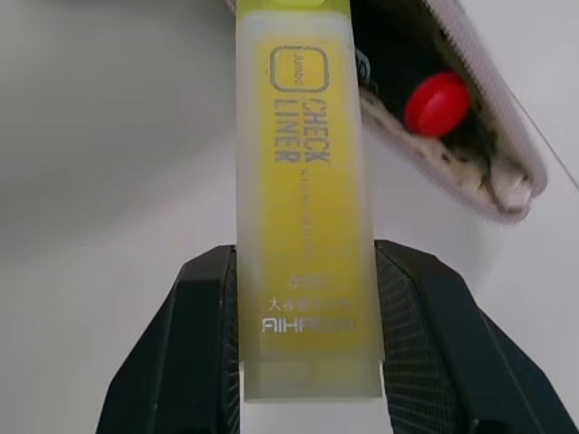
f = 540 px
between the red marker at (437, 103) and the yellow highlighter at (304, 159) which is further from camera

red marker

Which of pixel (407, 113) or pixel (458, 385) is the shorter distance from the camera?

pixel (458, 385)

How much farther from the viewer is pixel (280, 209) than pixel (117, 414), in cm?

3.1

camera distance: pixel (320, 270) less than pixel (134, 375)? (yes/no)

No.

